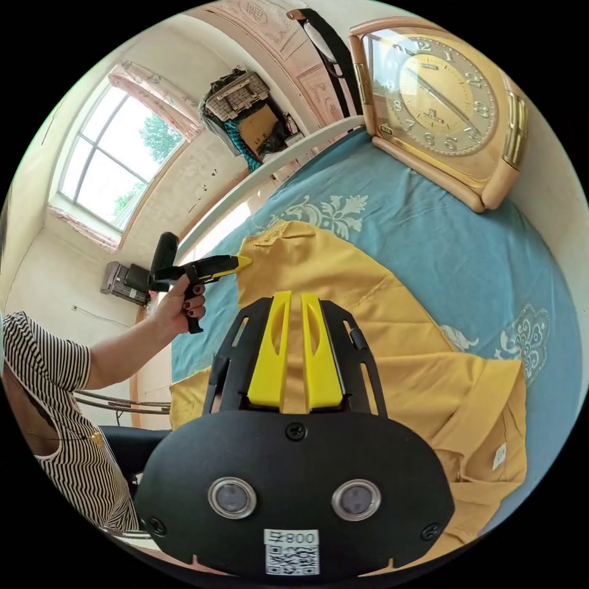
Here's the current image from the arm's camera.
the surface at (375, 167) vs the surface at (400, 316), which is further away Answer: the surface at (375, 167)
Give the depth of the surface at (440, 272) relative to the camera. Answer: 19 cm
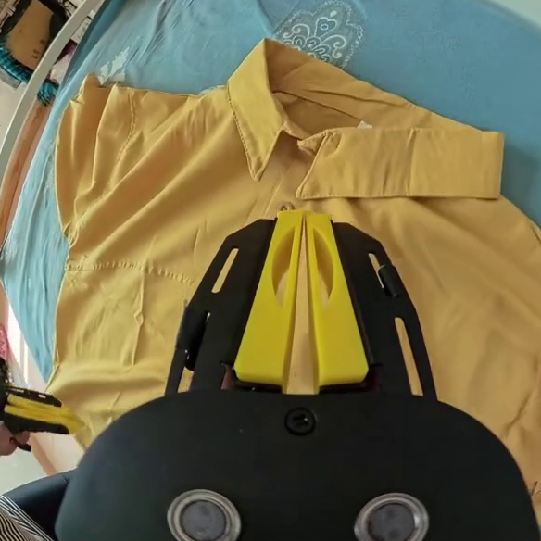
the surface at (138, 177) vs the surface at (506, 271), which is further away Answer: the surface at (138, 177)
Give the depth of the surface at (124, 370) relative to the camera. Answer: 32 cm
